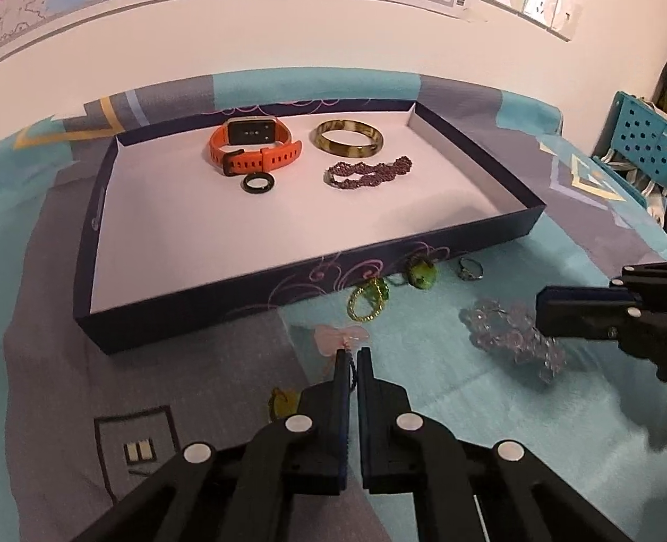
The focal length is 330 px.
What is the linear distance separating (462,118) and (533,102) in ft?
0.611

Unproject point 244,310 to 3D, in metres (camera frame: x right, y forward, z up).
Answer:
(-0.042, 0.148, -0.018)

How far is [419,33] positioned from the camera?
323 millimetres

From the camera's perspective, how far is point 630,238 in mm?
261

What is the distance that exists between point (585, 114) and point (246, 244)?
0.812 meters

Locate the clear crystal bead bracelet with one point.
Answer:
[512,336]

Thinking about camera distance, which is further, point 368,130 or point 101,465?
point 368,130

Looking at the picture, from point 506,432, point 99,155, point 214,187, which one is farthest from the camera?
point 99,155

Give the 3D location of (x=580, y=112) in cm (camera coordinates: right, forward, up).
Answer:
(55.9, 52.2, 36.9)

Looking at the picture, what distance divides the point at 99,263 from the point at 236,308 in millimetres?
96

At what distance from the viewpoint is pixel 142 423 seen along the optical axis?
0.111 meters

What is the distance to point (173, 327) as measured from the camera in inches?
5.30

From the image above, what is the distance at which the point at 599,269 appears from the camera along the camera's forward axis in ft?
0.700

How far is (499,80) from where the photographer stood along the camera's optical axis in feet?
1.340

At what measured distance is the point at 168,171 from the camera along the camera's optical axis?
0.222 metres

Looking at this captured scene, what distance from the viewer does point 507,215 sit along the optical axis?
186mm

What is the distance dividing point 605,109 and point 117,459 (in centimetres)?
103.0

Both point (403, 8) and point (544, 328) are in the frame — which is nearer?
point (544, 328)
